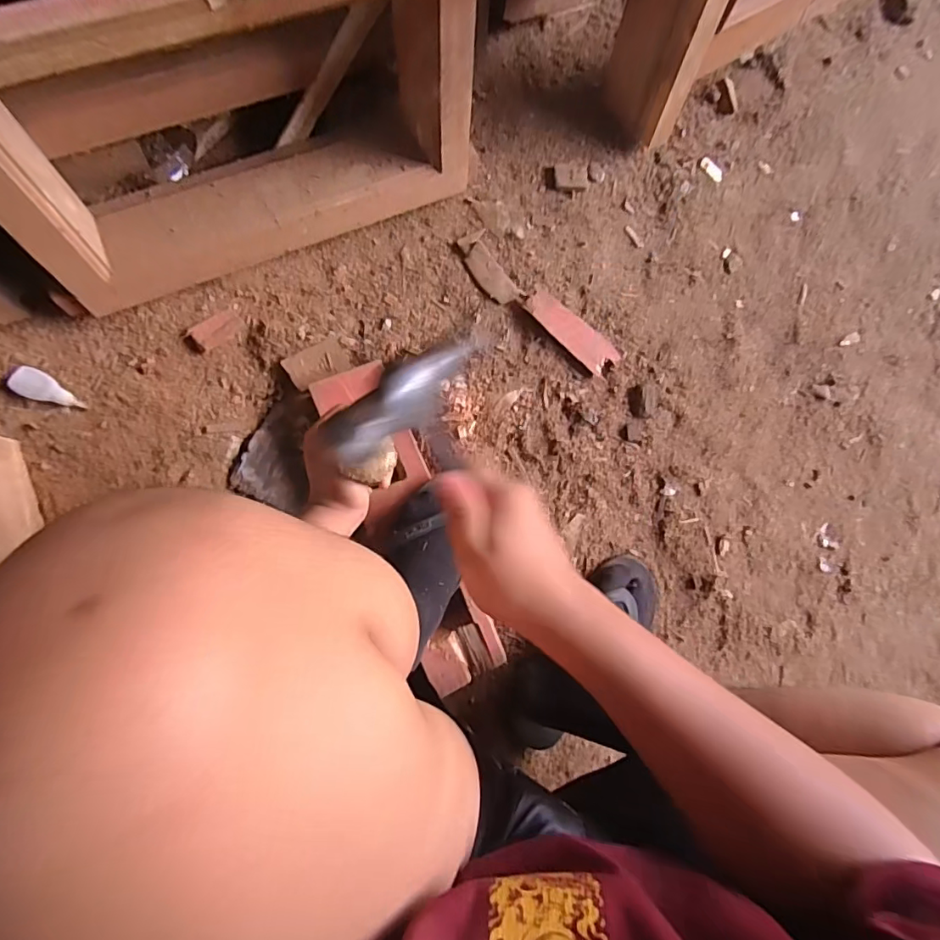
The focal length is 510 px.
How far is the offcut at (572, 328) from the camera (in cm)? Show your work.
Endpoints: (534, 293), (614, 365)
Actual size ≈ 15.8 cm
Apparent size = √((614 − 534)² + (365 − 293)²) = 108 px
Depth = focal length × actual size ÷ apparent size = 510 × 15.8 ÷ 108 = 74.6 cm
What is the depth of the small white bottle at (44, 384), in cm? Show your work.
Endpoints: (4, 379), (86, 407)
Actual size ≈ 10.4 cm
Apparent size = √((86 − 4)² + (407 − 379)²) = 87 px
Depth = focal length × actual size ÷ apparent size = 510 × 10.4 ÷ 87 = 61.0 cm
